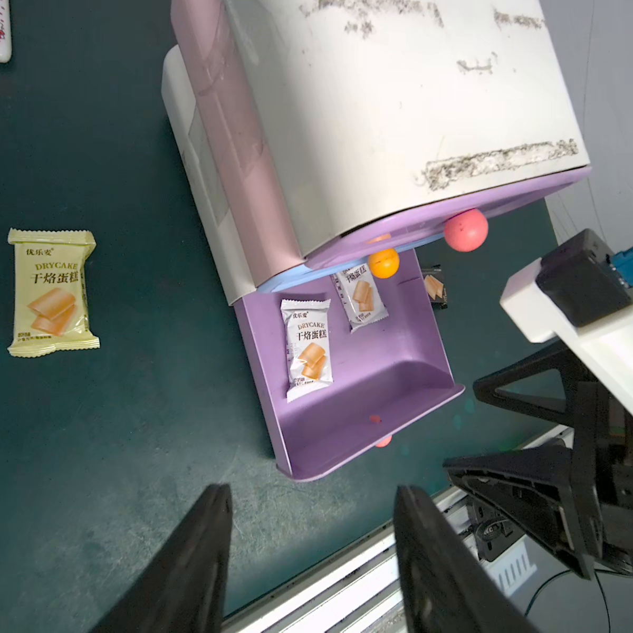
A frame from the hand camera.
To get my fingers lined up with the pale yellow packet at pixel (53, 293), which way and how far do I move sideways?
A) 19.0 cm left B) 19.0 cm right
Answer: A) 19.0 cm left
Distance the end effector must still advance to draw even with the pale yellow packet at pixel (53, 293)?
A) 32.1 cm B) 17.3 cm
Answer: B) 17.3 cm
